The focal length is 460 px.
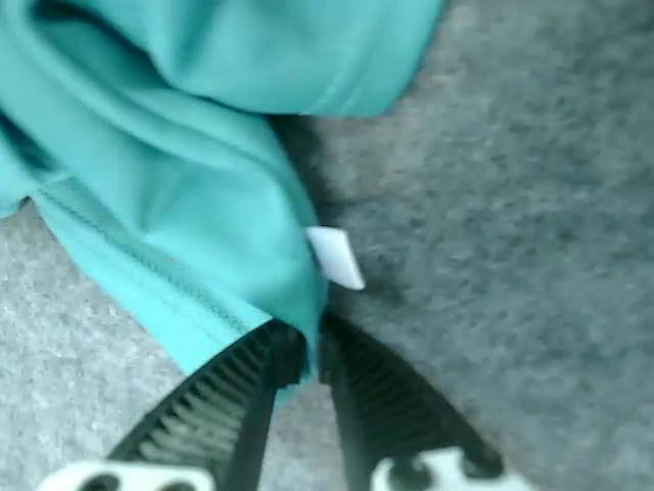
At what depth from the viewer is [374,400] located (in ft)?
0.310

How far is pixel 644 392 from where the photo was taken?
0.106m

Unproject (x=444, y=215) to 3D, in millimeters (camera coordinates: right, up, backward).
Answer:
(30, 8, -117)

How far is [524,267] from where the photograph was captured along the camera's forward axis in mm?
112

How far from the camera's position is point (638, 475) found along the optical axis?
0.110 metres

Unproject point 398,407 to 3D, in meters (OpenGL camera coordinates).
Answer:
(0.014, -0.032, -0.092)

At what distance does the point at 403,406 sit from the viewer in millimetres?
92

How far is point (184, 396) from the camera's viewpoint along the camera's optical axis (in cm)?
9.5

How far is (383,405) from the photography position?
93mm

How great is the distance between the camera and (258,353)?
0.109 m

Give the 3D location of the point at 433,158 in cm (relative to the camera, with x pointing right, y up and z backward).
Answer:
(2.7, 2.2, -11.6)

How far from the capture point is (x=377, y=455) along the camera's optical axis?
0.263ft
